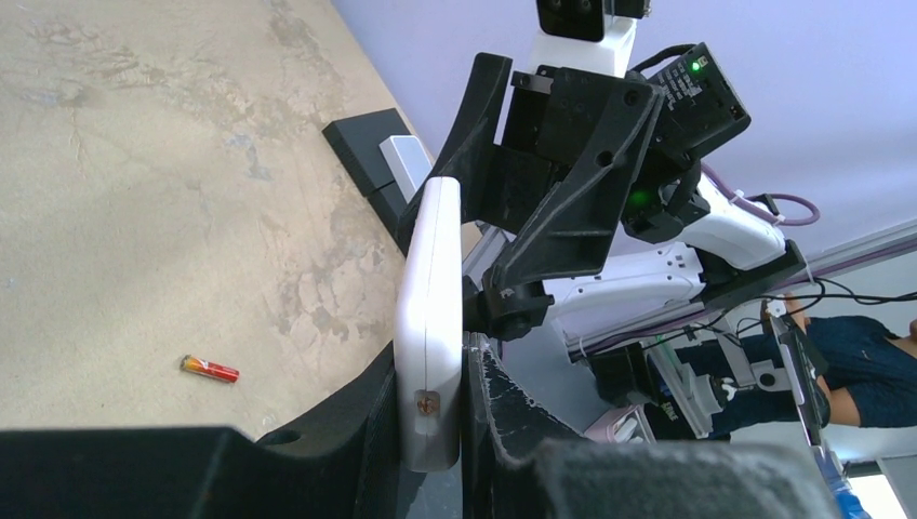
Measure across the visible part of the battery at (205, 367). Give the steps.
Physical size ≈ 4.3 cm
Edges: (182, 361), (238, 377)
Apparent size = sqrt((238 - 182)^2 + (377 - 361)^2) = 58 px
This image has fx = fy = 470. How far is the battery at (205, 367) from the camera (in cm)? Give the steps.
Distance = focal length * physical size / apparent size = 470 * 4.3 / 58 = 34.8 cm
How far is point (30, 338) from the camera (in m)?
0.291
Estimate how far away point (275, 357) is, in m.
0.421
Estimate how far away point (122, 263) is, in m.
0.349
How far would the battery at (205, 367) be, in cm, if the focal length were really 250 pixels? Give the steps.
Distance = focal length * physical size / apparent size = 250 * 4.3 / 58 = 18.5 cm
